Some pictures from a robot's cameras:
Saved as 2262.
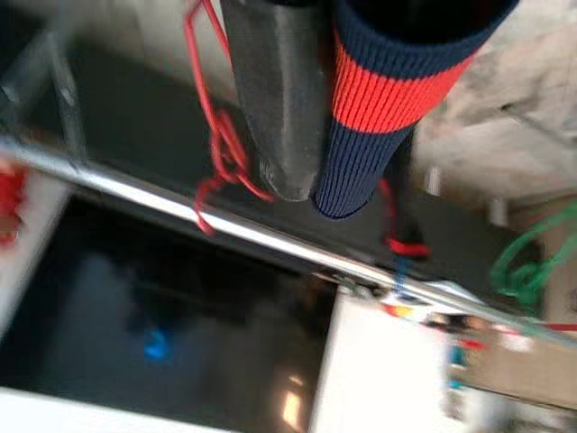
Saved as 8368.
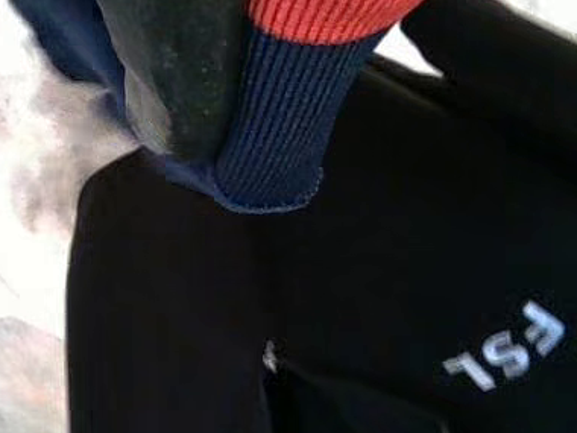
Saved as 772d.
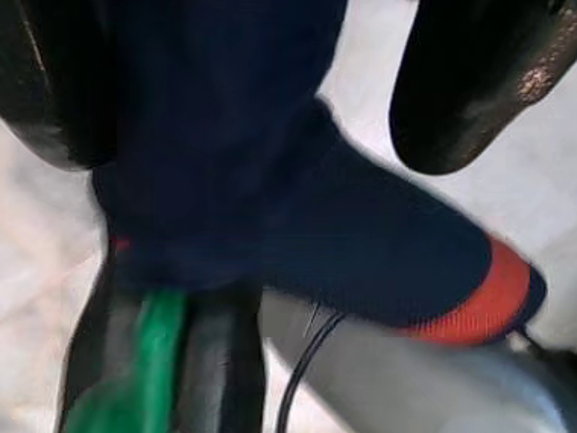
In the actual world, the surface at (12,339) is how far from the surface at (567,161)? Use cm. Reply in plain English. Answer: It's about 96.4 centimetres.
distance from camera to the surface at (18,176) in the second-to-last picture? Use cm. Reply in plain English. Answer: Approximately 68.9 centimetres.
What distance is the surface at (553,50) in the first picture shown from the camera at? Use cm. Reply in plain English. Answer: It's 95.3 centimetres away.
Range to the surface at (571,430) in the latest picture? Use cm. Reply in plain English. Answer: About 29.0 centimetres from the camera.
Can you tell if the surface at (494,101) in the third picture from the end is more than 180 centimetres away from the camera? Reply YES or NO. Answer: NO.
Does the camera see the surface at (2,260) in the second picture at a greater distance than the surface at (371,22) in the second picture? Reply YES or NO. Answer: YES.
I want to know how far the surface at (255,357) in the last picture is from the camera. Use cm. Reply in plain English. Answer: Looks like 12.6 centimetres.
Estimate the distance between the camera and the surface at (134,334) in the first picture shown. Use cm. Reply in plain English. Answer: 112.2 centimetres, roughly.
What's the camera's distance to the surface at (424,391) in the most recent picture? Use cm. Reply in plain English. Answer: Somewhere near 29.0 centimetres.
